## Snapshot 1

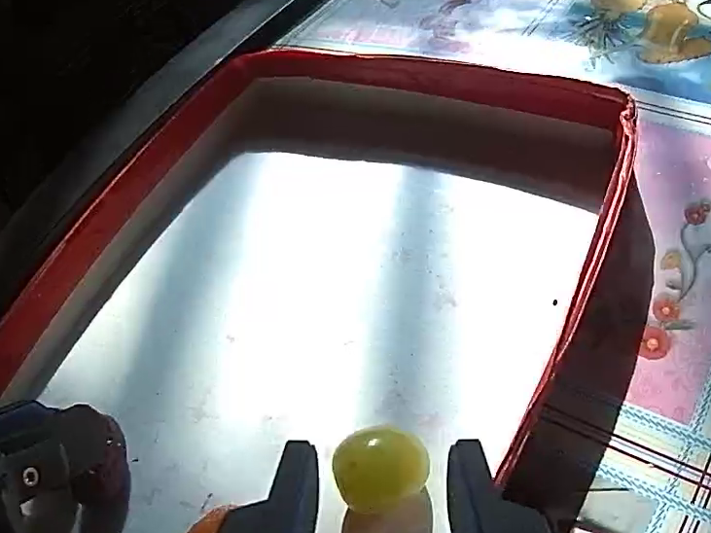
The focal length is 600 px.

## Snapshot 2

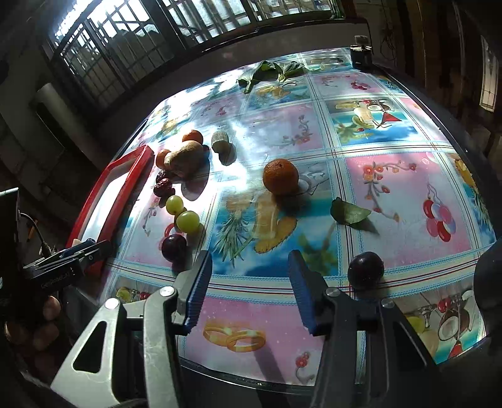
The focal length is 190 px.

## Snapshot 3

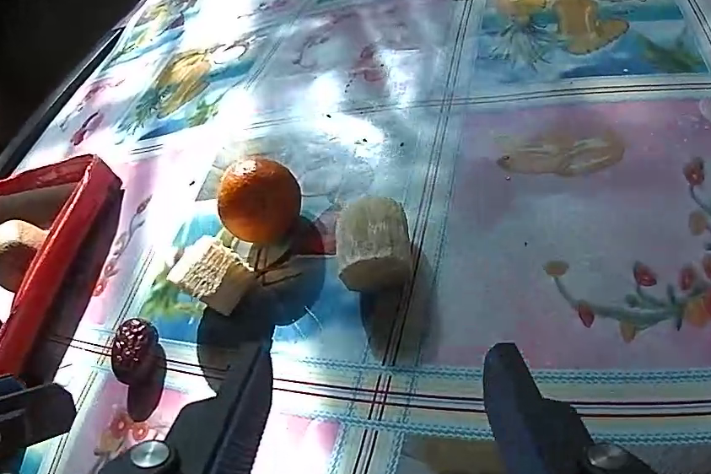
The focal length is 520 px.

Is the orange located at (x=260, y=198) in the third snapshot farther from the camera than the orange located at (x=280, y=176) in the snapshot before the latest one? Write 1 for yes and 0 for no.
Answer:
1
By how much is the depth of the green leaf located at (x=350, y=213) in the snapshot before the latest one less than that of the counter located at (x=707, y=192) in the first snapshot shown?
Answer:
4.4 cm
